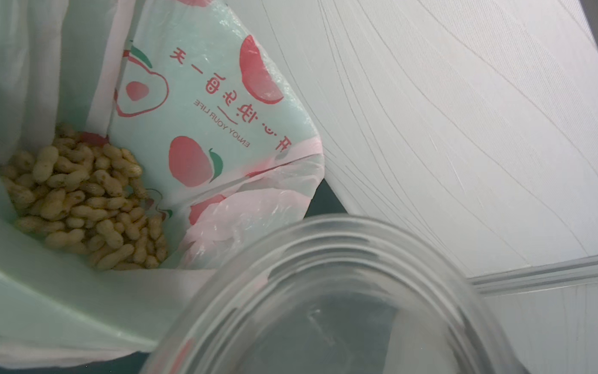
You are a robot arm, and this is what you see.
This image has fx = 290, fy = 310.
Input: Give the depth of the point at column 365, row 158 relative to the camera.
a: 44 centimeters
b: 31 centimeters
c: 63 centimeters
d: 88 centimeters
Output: c
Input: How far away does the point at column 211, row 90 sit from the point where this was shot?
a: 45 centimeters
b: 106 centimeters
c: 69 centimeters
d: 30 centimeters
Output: d
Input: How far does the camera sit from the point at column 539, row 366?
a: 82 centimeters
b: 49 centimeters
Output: b
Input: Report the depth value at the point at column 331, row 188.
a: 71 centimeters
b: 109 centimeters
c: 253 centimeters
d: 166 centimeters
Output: a
